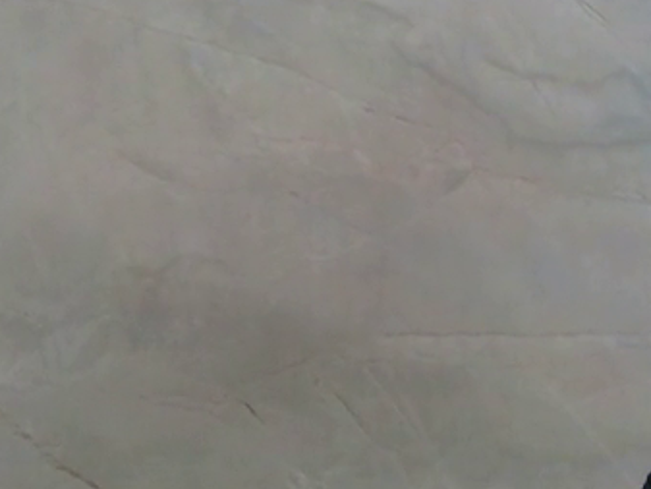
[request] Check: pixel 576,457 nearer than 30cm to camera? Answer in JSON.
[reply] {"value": true}
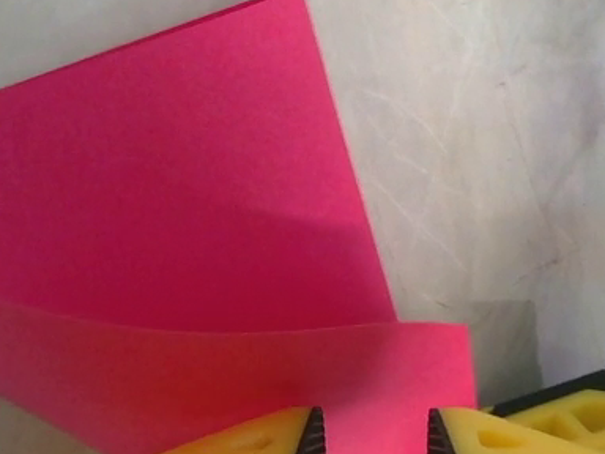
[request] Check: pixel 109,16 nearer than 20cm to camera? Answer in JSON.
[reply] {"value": true}
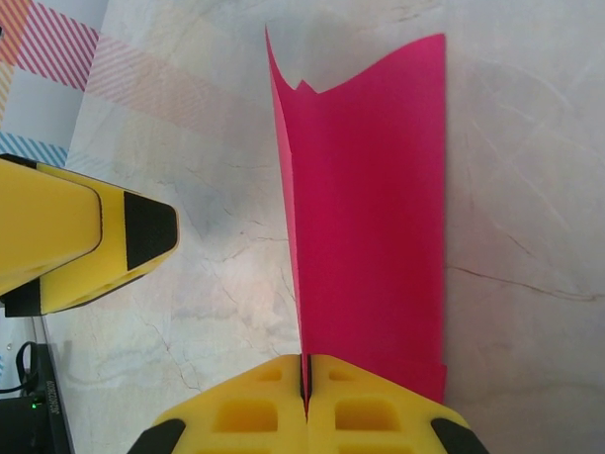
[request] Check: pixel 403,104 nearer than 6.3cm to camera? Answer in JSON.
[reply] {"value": false}
